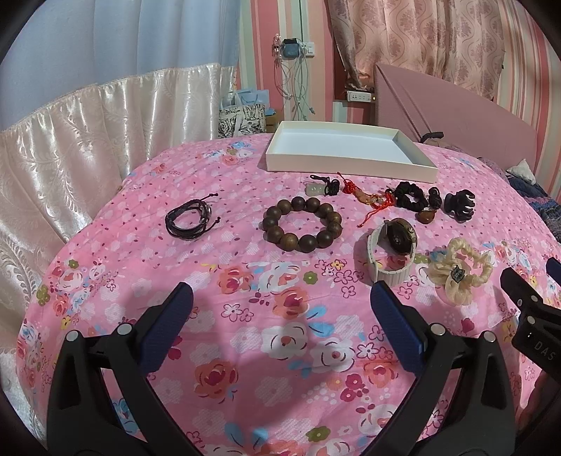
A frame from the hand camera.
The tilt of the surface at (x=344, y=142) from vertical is 88°.
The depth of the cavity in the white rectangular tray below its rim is 3.0 cm.
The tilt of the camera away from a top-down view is 49°.
